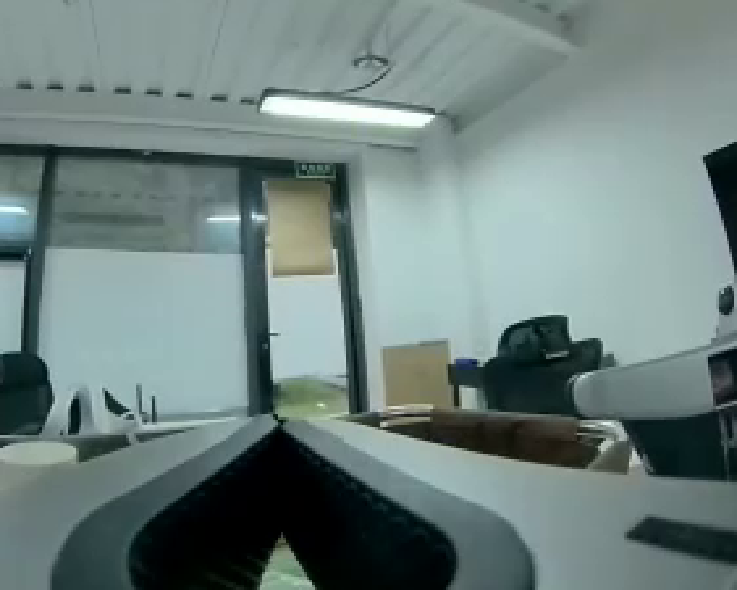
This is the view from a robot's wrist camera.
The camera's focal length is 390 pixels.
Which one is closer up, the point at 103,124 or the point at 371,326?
the point at 103,124
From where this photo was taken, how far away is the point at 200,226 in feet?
around 9.9 ft
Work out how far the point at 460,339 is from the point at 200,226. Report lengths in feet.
around 8.2 ft
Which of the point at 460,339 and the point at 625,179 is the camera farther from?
the point at 460,339
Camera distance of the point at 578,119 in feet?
around 8.7 ft
